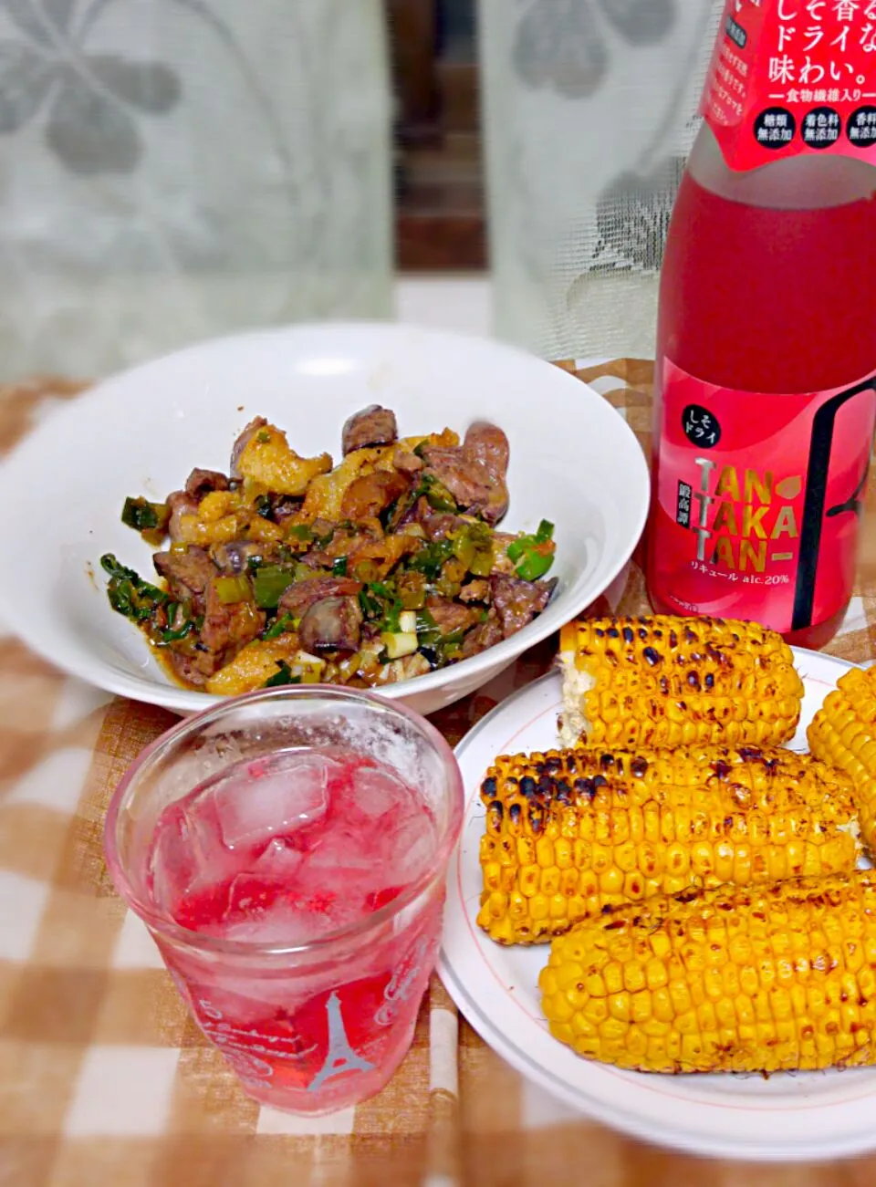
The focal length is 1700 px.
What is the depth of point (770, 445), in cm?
48.6
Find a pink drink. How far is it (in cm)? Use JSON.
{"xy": [296, 883], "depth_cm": 39.7}
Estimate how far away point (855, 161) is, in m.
0.47
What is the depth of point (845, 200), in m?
0.48
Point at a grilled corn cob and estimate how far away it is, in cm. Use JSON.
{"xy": [648, 828], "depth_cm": 43.2}
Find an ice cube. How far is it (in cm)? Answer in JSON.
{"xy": [273, 797], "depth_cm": 41.9}
